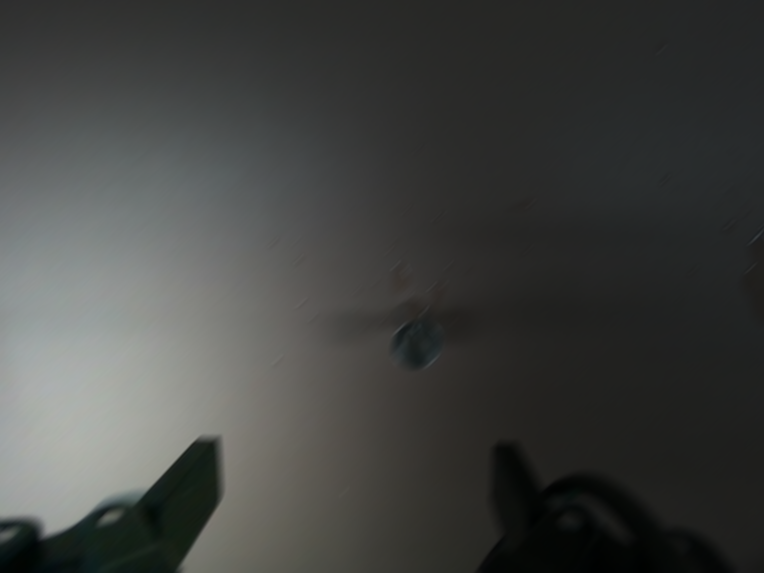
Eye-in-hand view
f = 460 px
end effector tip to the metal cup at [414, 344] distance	30.1 centimetres.
